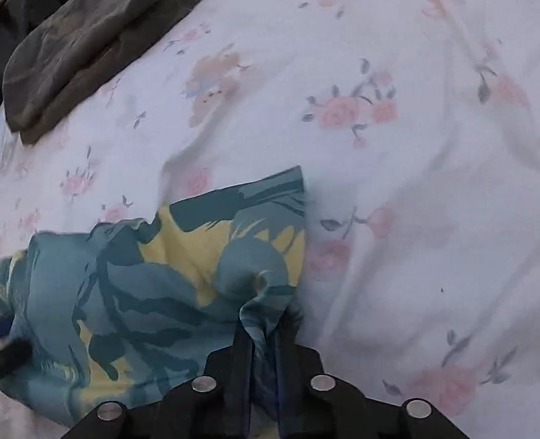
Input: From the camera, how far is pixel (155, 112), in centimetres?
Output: 22.1 centimetres or so.
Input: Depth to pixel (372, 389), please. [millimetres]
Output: Close to 101 millimetres.
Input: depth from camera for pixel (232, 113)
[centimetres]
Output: Roughly 18.5 centimetres.
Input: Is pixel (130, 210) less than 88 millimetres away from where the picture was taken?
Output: Nope
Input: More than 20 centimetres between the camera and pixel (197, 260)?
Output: Nope
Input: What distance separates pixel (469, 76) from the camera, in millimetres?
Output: The camera is 117 millimetres from pixel (469, 76).
